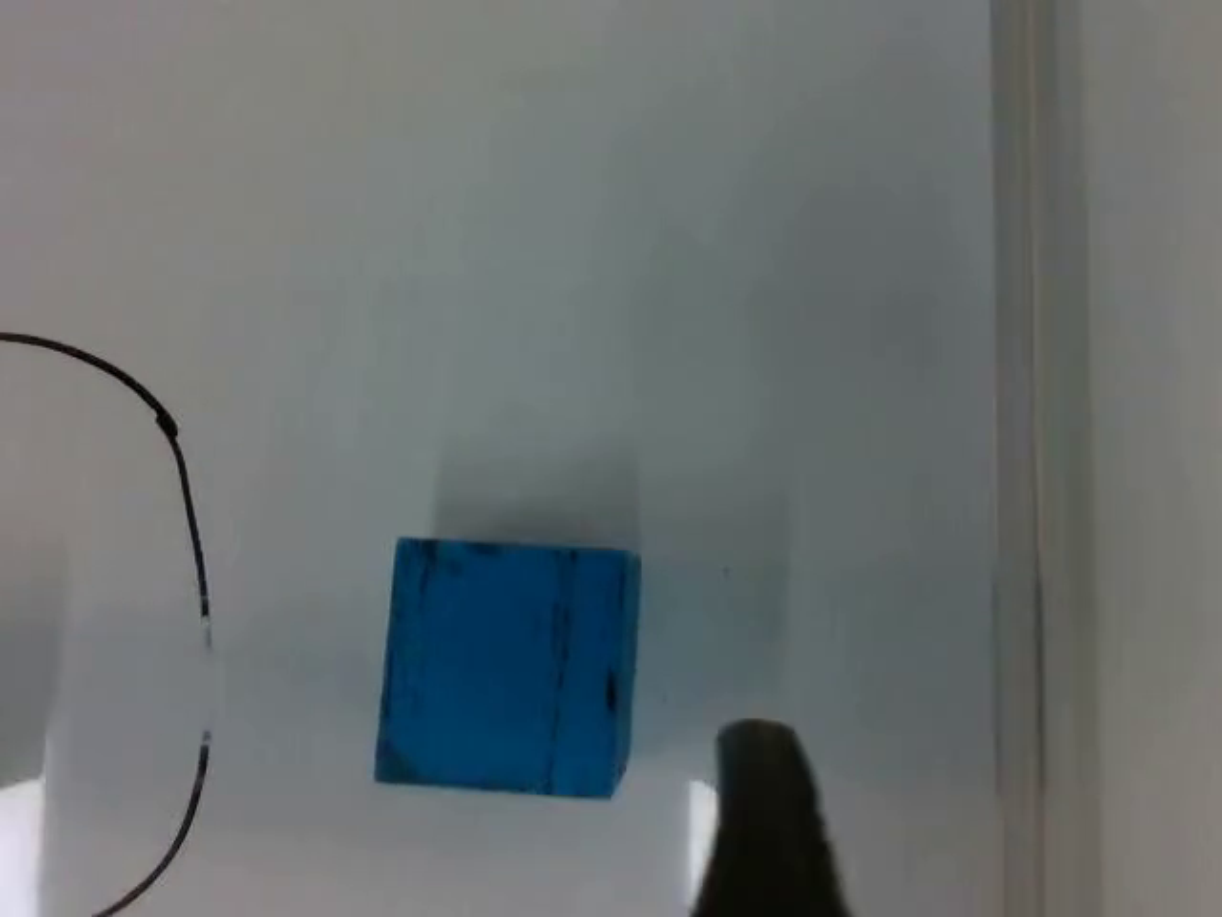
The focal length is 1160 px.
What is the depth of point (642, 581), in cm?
28.3
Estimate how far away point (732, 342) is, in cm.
28.9
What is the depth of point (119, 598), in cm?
29.6
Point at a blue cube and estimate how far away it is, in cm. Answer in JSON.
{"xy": [510, 644], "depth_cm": 23.4}
